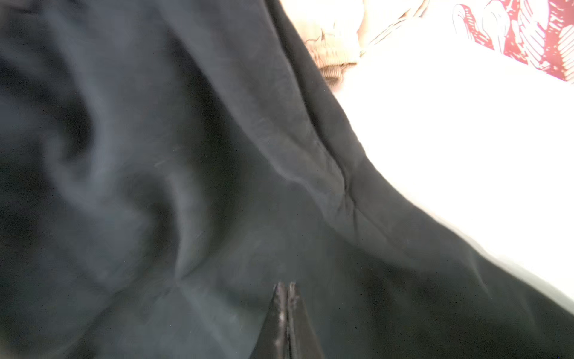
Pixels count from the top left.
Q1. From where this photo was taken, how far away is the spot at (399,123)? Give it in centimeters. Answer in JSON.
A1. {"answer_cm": 24.0}

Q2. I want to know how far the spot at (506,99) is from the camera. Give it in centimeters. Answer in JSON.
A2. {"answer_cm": 23.9}

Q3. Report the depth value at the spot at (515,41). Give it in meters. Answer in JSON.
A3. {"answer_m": 0.267}

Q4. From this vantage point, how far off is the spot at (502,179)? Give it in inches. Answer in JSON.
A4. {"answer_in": 7.8}

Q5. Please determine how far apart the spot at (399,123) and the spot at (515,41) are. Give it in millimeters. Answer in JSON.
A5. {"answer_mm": 203}

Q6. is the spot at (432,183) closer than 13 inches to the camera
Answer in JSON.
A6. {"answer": true}

